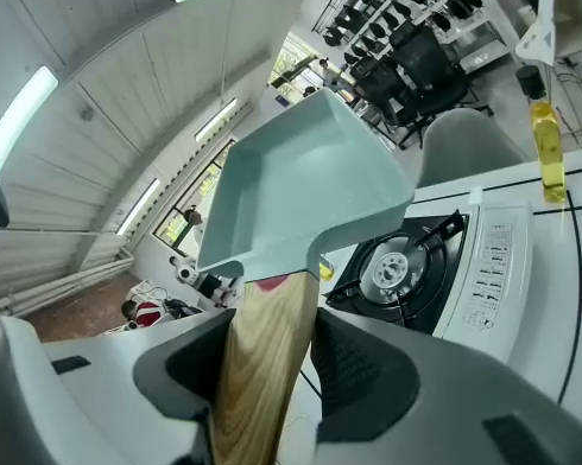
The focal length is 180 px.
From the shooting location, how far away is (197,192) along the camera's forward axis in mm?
4200

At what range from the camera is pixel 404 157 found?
190.9 cm

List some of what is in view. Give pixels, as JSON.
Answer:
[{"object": "frying pan", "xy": [296, 193]}, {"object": "stove", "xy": [403, 265]}]

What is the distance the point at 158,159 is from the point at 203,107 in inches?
46.73

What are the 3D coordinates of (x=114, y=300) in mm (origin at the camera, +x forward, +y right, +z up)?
(2316, -3193, -1327)

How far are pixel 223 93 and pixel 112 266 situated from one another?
12.952 feet

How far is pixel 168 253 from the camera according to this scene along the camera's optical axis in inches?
154.96

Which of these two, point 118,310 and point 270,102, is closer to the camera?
point 118,310

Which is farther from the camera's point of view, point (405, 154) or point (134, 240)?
point (134, 240)

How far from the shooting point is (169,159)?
2.998m

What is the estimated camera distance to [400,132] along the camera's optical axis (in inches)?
90.96

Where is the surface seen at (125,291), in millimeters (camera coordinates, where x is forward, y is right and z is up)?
(2777, -3404, -1293)

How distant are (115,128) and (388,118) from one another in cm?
313.0

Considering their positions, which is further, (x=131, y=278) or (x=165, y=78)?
(x=131, y=278)

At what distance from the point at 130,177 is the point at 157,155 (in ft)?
1.793

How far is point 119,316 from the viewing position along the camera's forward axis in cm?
212.3

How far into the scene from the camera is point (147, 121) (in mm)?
1732

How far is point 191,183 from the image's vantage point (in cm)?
410.4
